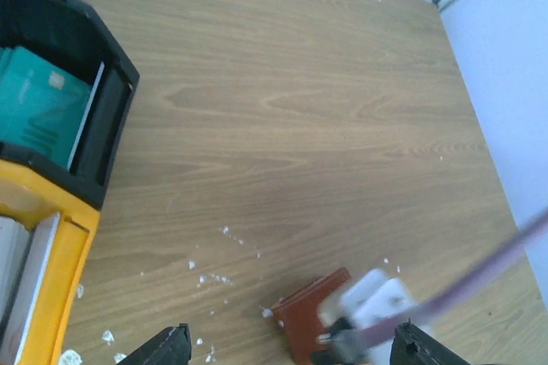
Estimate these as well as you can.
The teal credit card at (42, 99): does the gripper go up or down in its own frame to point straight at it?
You'd move up.

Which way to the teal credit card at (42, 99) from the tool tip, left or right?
Left, no doubt.

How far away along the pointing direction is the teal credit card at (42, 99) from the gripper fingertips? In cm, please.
Around 19.1 centimetres to go.

